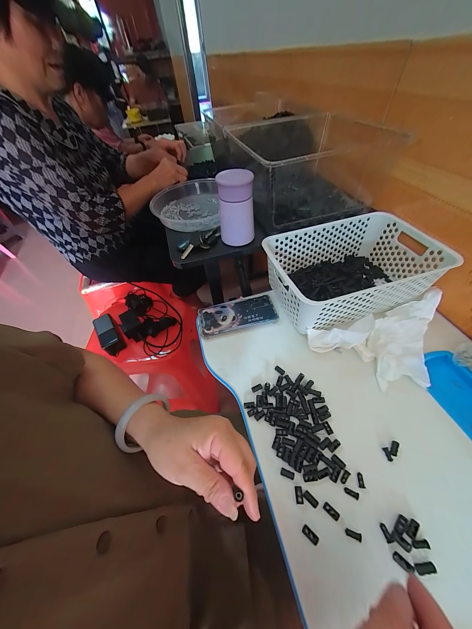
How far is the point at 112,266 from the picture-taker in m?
0.790

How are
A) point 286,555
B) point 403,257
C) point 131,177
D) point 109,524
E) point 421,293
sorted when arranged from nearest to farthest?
1. point 109,524
2. point 286,555
3. point 421,293
4. point 403,257
5. point 131,177

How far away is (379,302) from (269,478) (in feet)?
1.158

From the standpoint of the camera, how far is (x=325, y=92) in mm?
709

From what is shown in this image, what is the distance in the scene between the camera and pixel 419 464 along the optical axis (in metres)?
0.288

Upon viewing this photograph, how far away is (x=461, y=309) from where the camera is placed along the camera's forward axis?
0.411 metres

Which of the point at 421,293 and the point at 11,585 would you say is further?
the point at 421,293

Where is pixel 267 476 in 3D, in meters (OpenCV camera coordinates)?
(0.043, 0.220, 0.286)

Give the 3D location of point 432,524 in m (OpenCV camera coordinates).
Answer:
(0.233, 0.248, 0.247)

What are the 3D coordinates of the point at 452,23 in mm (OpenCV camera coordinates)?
(505, -681, 493)

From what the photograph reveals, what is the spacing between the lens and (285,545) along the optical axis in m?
0.246

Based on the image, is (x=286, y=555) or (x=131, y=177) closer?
(x=286, y=555)

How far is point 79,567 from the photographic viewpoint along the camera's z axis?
0.512ft

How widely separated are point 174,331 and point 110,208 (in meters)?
0.383

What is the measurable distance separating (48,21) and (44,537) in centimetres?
99.5

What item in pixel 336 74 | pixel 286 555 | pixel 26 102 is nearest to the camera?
pixel 286 555

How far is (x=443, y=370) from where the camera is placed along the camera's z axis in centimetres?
37.6

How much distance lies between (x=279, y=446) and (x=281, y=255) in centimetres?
38.4

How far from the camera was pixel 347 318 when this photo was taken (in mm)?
421

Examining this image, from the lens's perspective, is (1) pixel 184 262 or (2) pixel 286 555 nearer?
(2) pixel 286 555

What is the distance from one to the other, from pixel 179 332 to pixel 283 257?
0.394m

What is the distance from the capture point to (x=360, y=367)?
1.233 feet

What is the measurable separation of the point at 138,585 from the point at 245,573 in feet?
0.622
